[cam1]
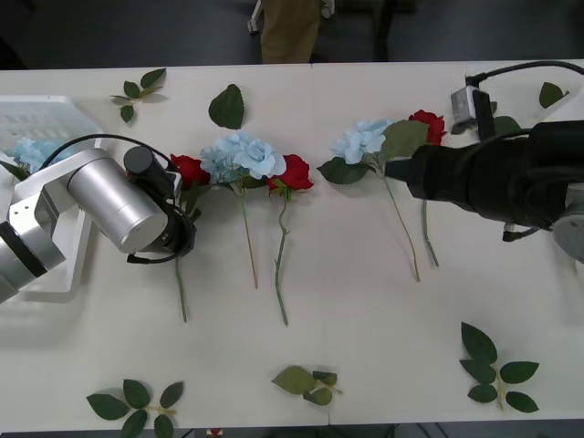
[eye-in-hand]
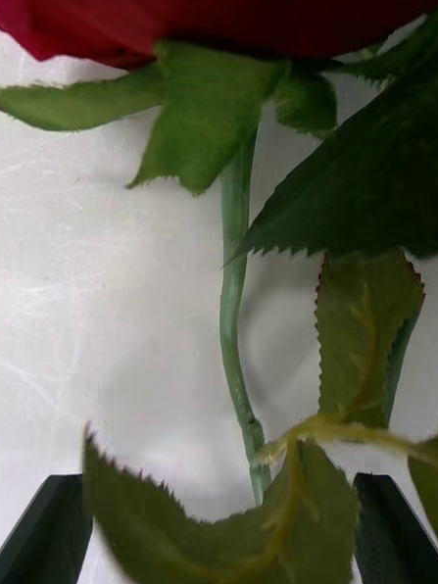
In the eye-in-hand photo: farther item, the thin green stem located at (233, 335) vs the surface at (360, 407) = thin green stem located at (233, 335)
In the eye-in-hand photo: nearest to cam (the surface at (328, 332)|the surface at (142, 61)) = surface at (142, 61)
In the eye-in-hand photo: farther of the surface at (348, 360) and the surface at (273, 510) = surface at (348, 360)
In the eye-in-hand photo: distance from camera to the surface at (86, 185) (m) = 0.096
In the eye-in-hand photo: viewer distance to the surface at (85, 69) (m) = 0.088
